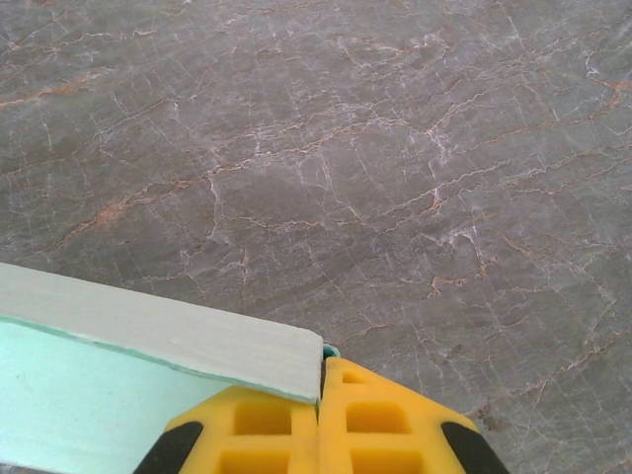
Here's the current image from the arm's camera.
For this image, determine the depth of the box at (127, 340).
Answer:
80 mm, roughly.
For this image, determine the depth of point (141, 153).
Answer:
240 mm, roughly.
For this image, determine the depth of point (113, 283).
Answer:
210 mm, roughly.
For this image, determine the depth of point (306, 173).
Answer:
242 mm, roughly.
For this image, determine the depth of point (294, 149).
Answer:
247 mm, roughly.
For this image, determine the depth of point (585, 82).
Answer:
282 mm, roughly.
